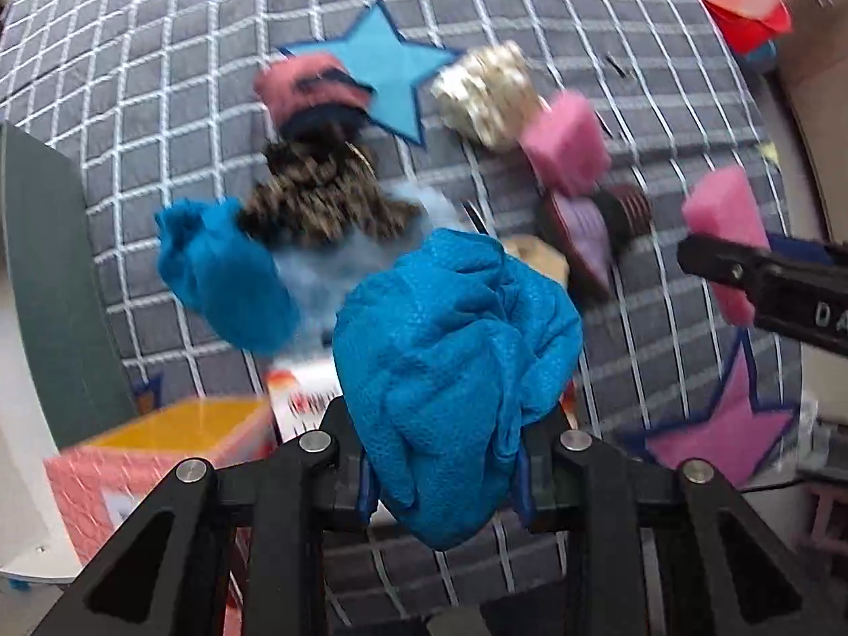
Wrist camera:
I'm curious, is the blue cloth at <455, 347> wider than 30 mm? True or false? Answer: True
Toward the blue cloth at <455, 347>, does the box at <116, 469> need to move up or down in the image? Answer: Up
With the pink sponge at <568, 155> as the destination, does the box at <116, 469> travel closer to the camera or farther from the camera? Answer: Farther
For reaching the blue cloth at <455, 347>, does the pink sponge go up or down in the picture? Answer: Down
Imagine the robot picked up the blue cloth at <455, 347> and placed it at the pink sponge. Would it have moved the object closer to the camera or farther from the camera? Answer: Farther
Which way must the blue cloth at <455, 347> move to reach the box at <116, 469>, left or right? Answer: Left
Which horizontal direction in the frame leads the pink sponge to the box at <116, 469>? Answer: Left
